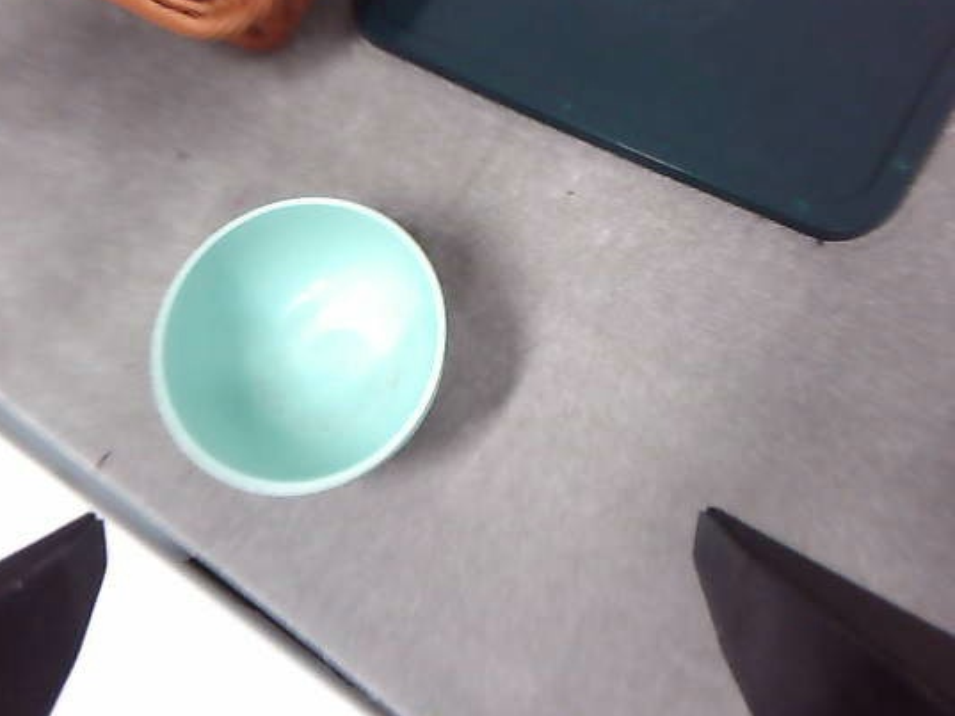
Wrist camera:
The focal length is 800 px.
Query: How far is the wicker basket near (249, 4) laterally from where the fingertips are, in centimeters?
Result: 6.6 centimeters to the left
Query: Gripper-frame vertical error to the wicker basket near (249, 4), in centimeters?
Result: 8.3 centimeters up
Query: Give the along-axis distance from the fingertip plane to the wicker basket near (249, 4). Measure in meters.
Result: about 0.278 meters
